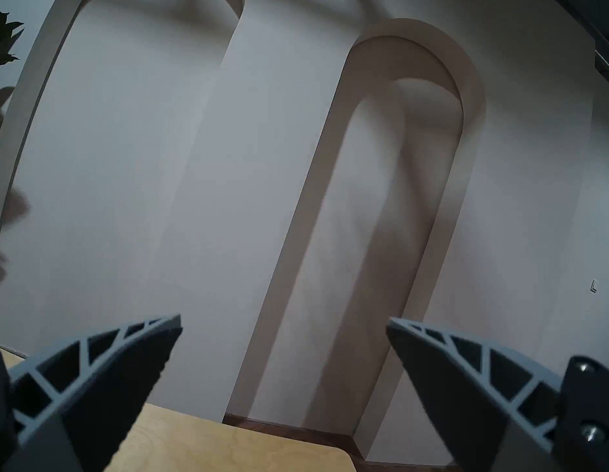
### In terms of distance to the camera, which is greater: point x=169, y=464 or point x=330, y=340?
Point x=330, y=340 is more distant.

### In terms of distance to the camera, which is greater: point x=587, y=156 or point x=322, y=408?
Point x=587, y=156 is more distant.

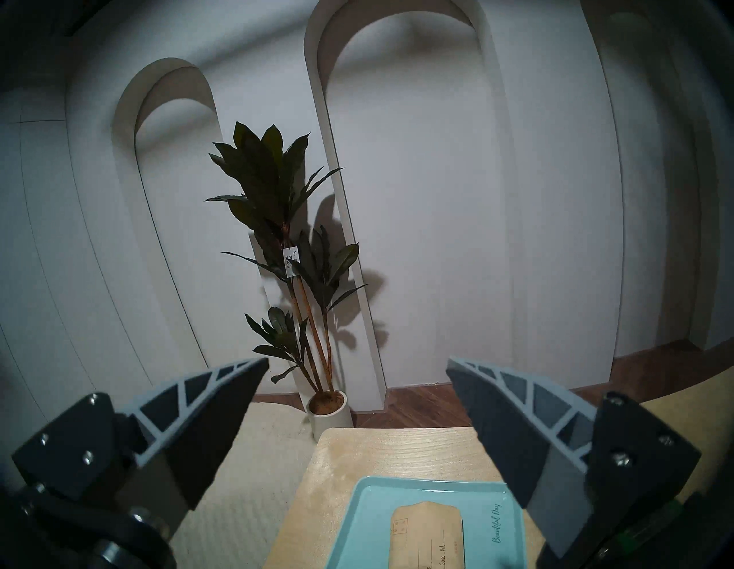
### In terms of distance to the camera, which is greater: point x=407, y=101 or point x=159, y=130?
Point x=159, y=130 is more distant.

### In terms of distance to the camera, which is greater: point x=440, y=297 or point x=509, y=99?
Point x=440, y=297 is more distant.

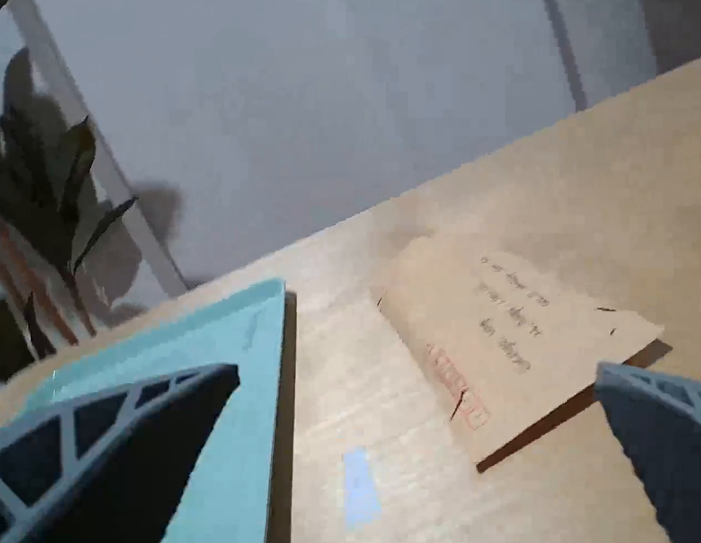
### In terms of distance to the camera, which is greater: point x=102, y=171 or point x=288, y=273?
Point x=102, y=171 is more distant.

### In terms of distance to the camera, which is greater: point x=352, y=162 or point x=590, y=240?
Point x=352, y=162 is more distant.

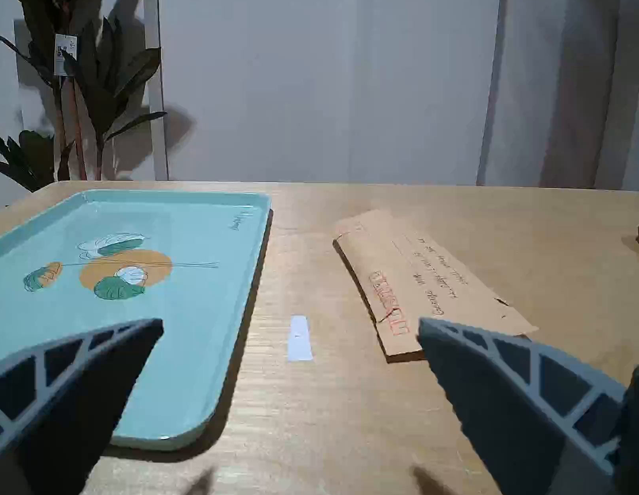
### In terms of distance to the camera, which is greater: point x=395, y=275 or point x=22, y=81?
Point x=22, y=81 is more distant.

### In terms of distance to the camera, which is greater: point x=387, y=304 or point x=520, y=242?
Point x=520, y=242 is more distant.

